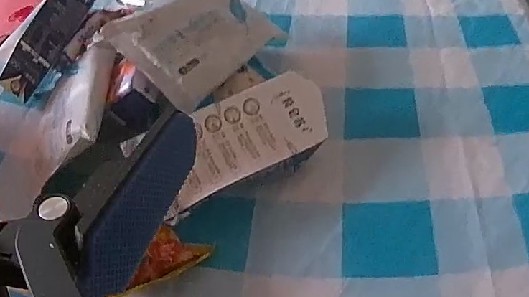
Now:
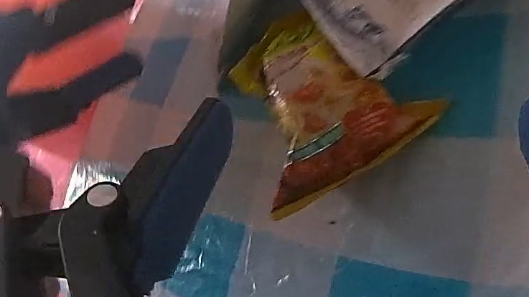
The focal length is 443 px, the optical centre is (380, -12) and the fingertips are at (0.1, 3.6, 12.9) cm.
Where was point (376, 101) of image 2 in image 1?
[169, 238]
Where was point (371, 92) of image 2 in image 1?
[166, 231]
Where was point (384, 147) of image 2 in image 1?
[172, 268]
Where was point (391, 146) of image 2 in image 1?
[177, 269]
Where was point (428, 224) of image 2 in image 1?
out of view
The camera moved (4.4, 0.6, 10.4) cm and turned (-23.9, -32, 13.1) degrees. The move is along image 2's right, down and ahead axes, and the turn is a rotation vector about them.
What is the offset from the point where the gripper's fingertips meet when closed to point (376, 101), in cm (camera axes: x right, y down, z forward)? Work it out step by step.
In image 1: (169, 238)
Lens distortion: too large to triangulate
Estimated depth ≈ 18.1 cm
Right of the camera = (x − centre x) × depth / focal length = (376 − 380) × 18.1 / 443 = -0.2 cm
Down from the camera = (y − centre y) × depth / focal length = (101 − (-12)) × 18.1 / 443 = 4.6 cm
Offset = (right, down, depth) − fingertips = (-0.2, 4.6, 18.1) − (0.1, 3.6, 12.9) = (-0.3, 1.0, 5.2) cm
Between the fingers? no
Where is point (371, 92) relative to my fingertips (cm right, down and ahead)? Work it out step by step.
In image 1: (166, 231)
Lens distortion: too large to triangulate
Estimated depth ≈ 18.4 cm
Right of the camera = (x − centre x) × depth / focal length = (371 − 380) × 18.4 / 443 = -0.4 cm
Down from the camera = (y − centre y) × depth / focal length = (92 − (-12)) × 18.4 / 443 = 4.3 cm
Offset = (right, down, depth) − fingertips = (-0.4, 4.3, 18.4) − (0.1, 3.6, 12.9) = (-0.5, 0.7, 5.5) cm
Between the fingers? no
